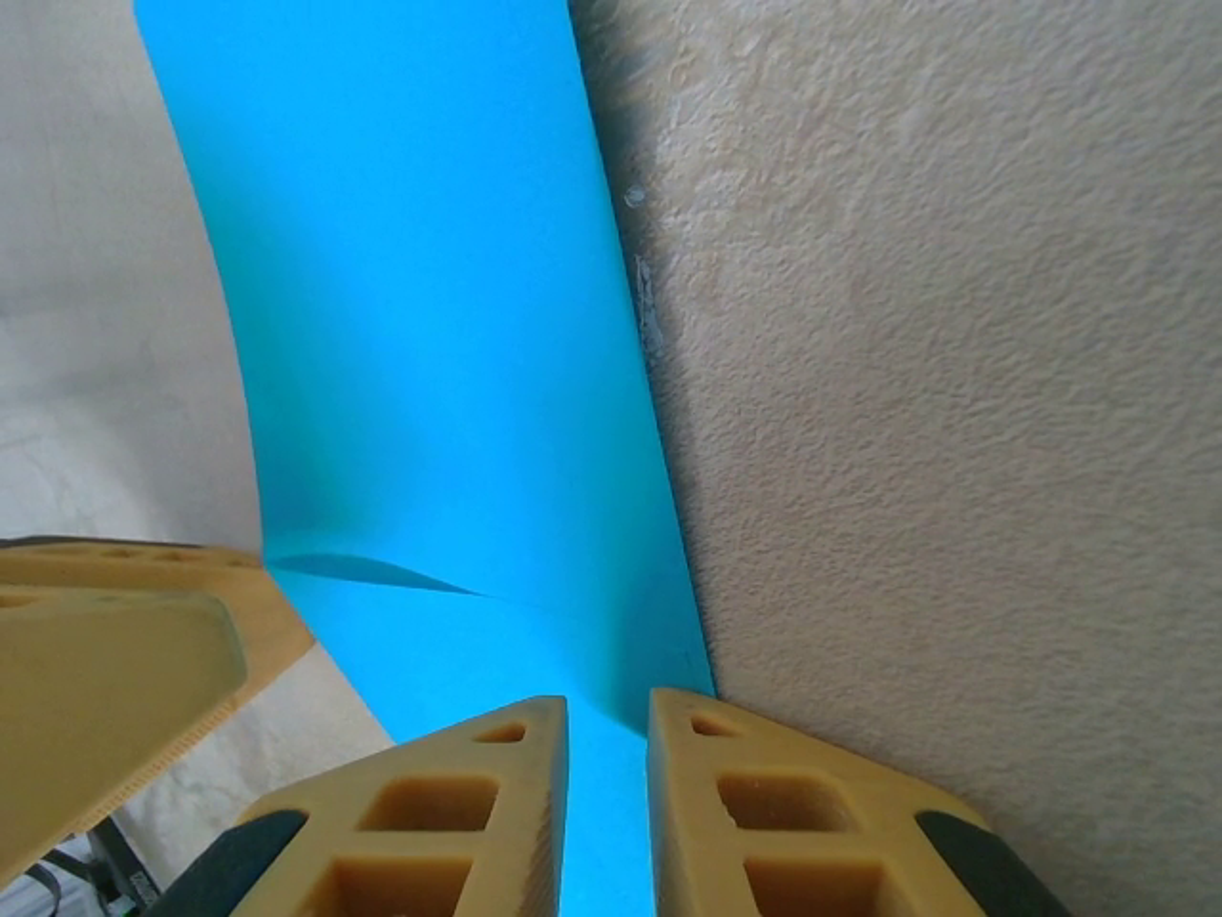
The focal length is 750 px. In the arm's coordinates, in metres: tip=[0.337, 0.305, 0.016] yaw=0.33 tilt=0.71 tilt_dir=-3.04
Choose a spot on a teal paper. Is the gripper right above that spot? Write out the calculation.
Teal paper: pixel (392, 153)
Where the gripper would land: (633, 708)
Gap right in the picture ≈ -0.037 m
Gap up in the picture ≈ 0.069 m
Picture right, in the arm's axes = (cos(yaw), sin(yaw)) = (cos(0.33), sin(0.33)) = (0.946, 0.324)
Picture up, in the arm's axes = (-sin(yaw), cos(yaw)) = (-0.324, 0.946)
Move = gap right · picture right + gap up · picture up = -0.037 · (0.946, 0.324) + 0.069 · (-0.324, 0.946) = (-0.057, 0.053) m
New position = tip + move = (0.337, 0.305) + (-0.057, 0.053) = (0.280, 0.358) m
Distance to move = √((-0.057)² + 0.053²) = 0.078 m
Lined up (within 0.02 m)? 0.078 ≥ 0.02, so no
